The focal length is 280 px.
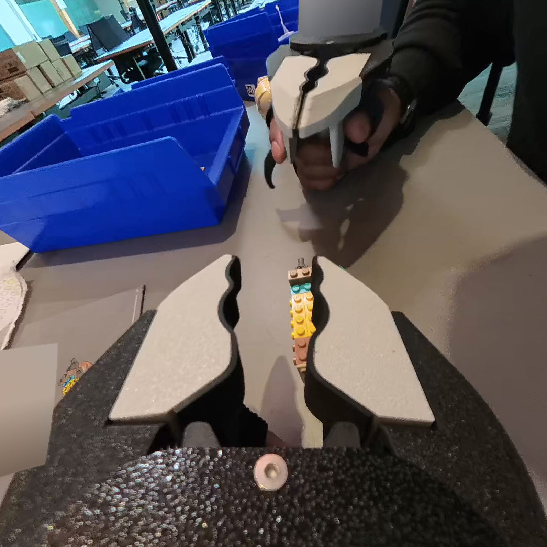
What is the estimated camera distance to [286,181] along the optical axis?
0.338 metres

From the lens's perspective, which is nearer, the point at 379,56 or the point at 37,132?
the point at 379,56

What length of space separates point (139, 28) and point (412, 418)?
6.894 m

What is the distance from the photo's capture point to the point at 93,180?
0.870 feet

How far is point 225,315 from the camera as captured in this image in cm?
9.8

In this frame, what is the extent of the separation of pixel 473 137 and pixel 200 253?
1.035 ft

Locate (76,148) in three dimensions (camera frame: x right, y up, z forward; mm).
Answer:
(-315, 199, 451)

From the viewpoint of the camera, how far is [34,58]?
2.126 metres

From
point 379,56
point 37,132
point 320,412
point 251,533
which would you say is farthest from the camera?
point 37,132

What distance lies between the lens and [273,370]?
0.183m

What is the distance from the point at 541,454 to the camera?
12.4 cm

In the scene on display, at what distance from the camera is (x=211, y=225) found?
1.017 feet

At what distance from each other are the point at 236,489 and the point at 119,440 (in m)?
0.028

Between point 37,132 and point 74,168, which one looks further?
point 37,132

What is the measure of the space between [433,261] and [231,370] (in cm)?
19.4

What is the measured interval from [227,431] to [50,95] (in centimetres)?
274.0

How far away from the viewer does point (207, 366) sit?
0.235 ft

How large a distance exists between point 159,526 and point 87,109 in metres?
0.533

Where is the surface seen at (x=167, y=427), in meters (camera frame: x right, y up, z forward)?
(-0.024, -0.034, 0.060)

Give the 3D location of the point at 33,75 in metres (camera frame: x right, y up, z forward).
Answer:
(-1.768, 1.446, 2.099)

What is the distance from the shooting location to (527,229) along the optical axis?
20.8cm

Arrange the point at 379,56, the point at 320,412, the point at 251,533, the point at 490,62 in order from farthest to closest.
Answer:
the point at 490,62, the point at 379,56, the point at 320,412, the point at 251,533
